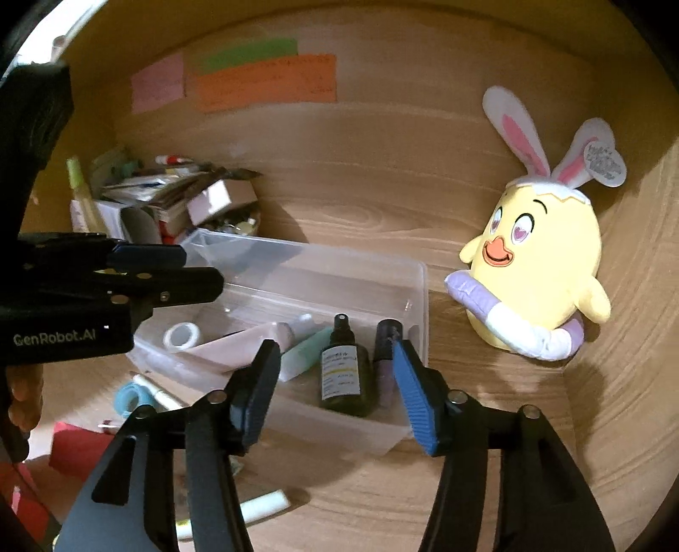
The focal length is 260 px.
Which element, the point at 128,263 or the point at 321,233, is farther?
the point at 321,233

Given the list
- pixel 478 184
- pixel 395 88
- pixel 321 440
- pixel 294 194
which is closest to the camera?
pixel 321 440

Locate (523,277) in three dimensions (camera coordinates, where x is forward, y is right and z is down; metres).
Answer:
(0.177, 0.156, -0.004)

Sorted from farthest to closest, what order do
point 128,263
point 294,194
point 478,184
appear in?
point 294,194
point 478,184
point 128,263

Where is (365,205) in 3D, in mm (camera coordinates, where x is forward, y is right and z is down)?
(332, 40, -99)

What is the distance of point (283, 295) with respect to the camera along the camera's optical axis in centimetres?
30.3

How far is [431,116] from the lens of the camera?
23.9cm

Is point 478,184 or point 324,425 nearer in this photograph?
point 324,425

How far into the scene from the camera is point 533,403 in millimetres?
184

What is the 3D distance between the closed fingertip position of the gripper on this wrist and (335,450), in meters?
0.102

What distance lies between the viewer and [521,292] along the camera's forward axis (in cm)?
17.7

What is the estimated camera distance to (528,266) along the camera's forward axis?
0.173m

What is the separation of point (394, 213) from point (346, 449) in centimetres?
27.6

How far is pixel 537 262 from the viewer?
16.7cm

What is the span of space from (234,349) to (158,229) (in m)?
0.220

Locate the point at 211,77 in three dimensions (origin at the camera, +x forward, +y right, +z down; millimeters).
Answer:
(256, -175, -289)

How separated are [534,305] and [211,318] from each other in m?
0.326

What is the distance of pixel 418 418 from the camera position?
3.07 inches

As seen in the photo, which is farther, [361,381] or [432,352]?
[432,352]

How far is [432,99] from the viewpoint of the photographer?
22.6cm

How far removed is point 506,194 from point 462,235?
108 millimetres

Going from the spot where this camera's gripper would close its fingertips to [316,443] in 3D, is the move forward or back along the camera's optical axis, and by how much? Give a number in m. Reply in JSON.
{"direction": "forward", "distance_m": 0.047}

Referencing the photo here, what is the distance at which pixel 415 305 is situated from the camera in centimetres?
22.8

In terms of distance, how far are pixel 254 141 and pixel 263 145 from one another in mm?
16

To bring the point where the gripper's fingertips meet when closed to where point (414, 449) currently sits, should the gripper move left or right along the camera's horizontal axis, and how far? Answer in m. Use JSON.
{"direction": "right", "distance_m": 0.062}

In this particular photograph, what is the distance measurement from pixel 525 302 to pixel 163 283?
0.245 m

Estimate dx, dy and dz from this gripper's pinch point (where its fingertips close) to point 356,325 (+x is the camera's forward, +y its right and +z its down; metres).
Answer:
(0.144, 0.021, 0.010)
